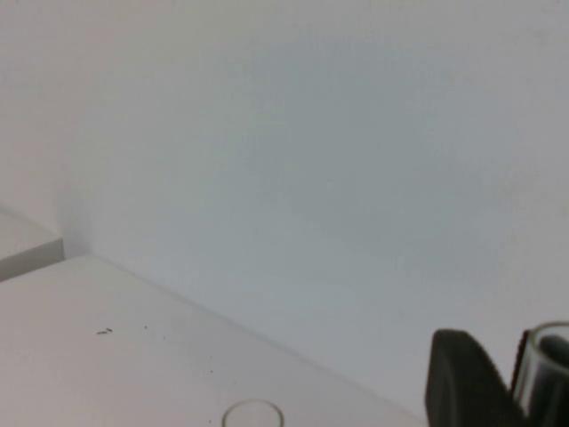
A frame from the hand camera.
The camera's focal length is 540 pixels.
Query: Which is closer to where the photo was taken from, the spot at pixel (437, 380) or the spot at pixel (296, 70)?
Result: The spot at pixel (437, 380).
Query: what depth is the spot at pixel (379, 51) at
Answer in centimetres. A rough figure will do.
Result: Roughly 29 centimeters.
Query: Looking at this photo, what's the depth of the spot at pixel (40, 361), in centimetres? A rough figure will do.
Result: Roughly 37 centimeters.
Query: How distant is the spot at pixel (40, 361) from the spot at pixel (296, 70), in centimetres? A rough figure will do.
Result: Roughly 26 centimeters.
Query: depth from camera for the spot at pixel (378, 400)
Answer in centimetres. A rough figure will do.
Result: Roughly 35 centimeters.
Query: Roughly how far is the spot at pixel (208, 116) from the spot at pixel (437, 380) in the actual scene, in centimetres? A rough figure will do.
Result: Roughly 29 centimeters.
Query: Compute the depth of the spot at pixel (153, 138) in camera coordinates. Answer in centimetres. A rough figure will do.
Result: Roughly 41 centimeters.
